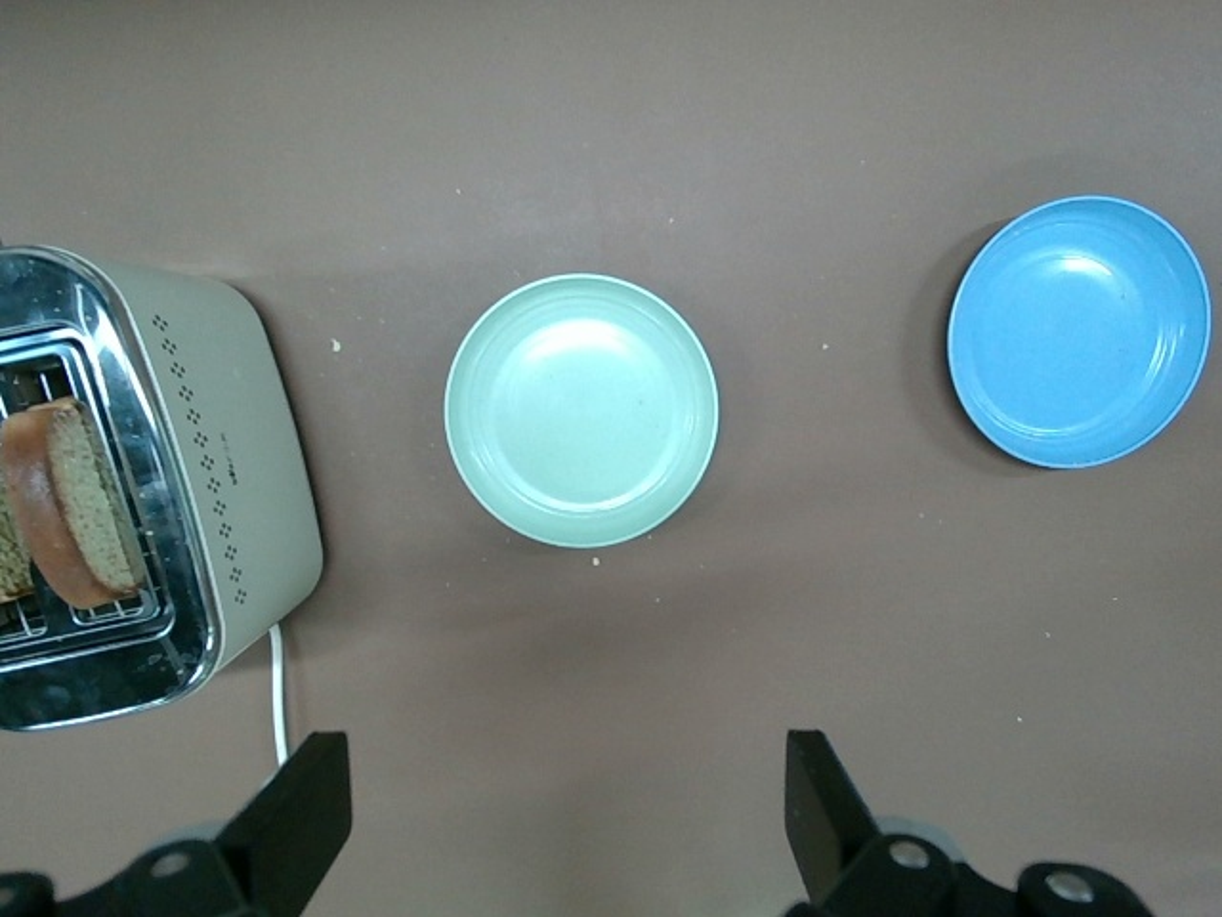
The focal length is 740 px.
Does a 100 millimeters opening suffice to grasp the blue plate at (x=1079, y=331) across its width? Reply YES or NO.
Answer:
NO
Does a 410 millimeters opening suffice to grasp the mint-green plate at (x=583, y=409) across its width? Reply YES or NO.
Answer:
YES
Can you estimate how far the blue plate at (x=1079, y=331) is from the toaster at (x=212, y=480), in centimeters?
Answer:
approximately 60.0 centimeters
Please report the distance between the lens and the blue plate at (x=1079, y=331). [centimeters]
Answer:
approximately 55.0 centimeters
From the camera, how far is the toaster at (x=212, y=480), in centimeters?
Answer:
approximately 41.3 centimeters
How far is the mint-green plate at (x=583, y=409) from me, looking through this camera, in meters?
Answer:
approximately 0.555 meters
